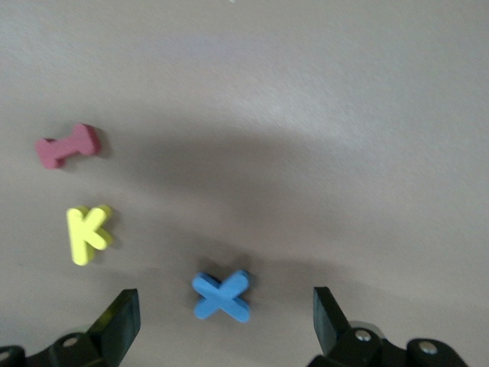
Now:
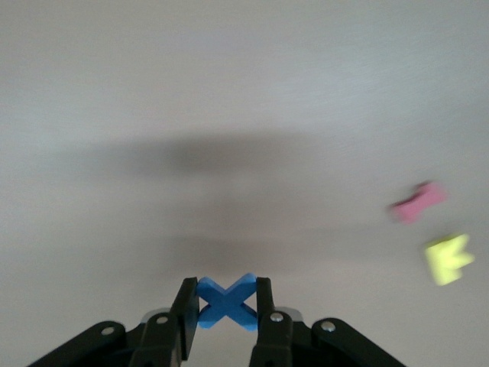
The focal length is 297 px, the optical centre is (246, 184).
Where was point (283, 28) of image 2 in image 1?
out of view
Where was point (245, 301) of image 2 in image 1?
moved
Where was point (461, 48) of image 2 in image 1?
out of view
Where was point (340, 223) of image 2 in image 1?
[18, 141]
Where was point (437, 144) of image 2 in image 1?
[152, 78]
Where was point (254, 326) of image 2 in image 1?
on the gripper
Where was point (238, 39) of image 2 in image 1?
out of view
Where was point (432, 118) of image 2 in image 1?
[152, 41]
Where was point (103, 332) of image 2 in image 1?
on the gripper
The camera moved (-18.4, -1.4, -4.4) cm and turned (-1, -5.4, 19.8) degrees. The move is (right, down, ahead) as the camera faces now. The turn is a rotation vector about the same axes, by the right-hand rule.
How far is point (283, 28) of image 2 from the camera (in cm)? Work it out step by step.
Match in image 1: out of view, so can't triangulate
Depth by eye ≈ 19.6 cm
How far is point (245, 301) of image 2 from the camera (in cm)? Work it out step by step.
Match in image 1: it moved, so can't triangulate
Depth by eye ≈ 18.5 cm
